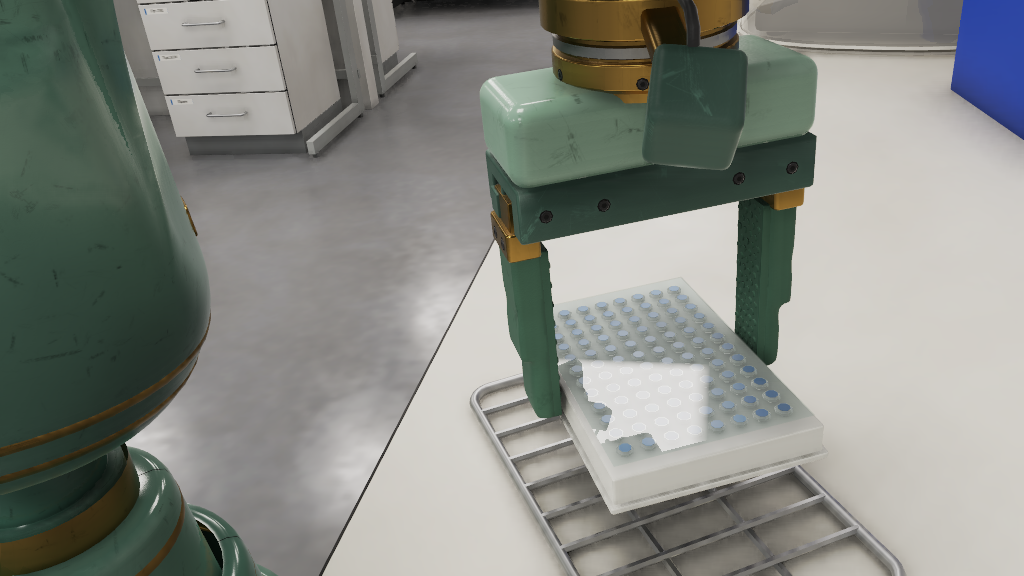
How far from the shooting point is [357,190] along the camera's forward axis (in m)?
3.184

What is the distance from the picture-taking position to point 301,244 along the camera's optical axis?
2817 mm

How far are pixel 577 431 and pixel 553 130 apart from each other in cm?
12.3

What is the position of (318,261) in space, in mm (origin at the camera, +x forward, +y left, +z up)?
(2694, 594, 81)

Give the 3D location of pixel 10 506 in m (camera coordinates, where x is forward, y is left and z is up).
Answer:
(0.593, 0.339, -0.148)

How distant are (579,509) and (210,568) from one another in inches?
18.10

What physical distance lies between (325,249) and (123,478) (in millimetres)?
2160

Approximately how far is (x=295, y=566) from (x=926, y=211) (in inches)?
52.22

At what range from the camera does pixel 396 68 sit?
172.67 inches

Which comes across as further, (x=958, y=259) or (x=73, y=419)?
(x=958, y=259)

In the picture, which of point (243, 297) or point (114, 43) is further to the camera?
point (243, 297)

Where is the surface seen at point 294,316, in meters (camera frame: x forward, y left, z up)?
(2.404, 0.596, -0.078)

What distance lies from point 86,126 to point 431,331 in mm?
1868

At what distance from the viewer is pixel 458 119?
3805 mm

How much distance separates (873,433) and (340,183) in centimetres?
301.2

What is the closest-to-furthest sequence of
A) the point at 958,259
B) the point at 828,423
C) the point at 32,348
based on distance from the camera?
the point at 828,423
the point at 32,348
the point at 958,259

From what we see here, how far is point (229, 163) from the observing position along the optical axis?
358.6cm

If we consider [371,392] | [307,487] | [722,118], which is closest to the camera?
[722,118]

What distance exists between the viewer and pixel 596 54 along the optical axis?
0.279 meters

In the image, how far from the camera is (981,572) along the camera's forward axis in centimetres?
32.2

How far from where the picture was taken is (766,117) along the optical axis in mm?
300

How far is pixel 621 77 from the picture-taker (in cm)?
27.8

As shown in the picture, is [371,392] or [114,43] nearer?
[114,43]
